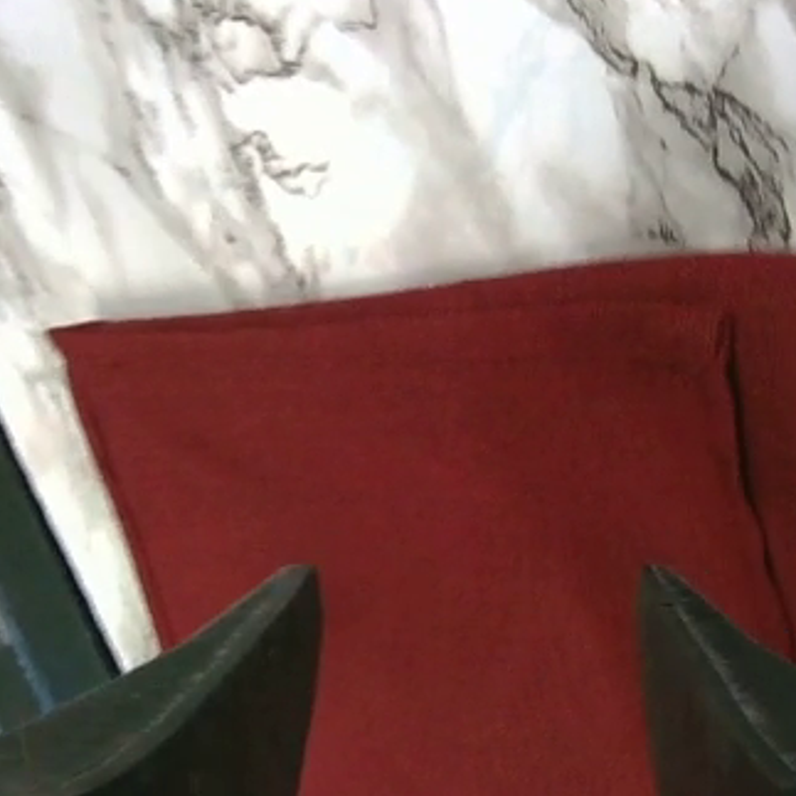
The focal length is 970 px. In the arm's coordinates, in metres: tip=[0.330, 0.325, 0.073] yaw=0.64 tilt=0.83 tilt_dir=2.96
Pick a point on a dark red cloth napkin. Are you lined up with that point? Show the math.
Dark red cloth napkin: at (484, 449)
Where the gripper would land if it went straight down: (656, 490)
Offset right in the picture ~ -0.044 m
Offset up in the picture ~ 0.001 m
Picture right, in the arm's axes = (cos(yaw), sin(yaw)) = (cos(0.64), sin(0.64)) = (0.802, 0.597)
Picture up, in the arm's axes = (-sin(yaw), cos(yaw)) = (-0.597, 0.802)
Move = offset right * picture right + offset up * picture up = -0.044 * (0.802, 0.597) + 0.001 * (-0.597, 0.802) = (-0.036, -0.025) m
New position = tip + move = (0.330, 0.325) + (-0.036, -0.025) = (0.294, 0.300) m
Length of the move = sqrt((-0.036)**2 + (-0.025)**2) = 0.044 m
Lined up (within 0.02 m)? 0.044 >= 0.02, so no
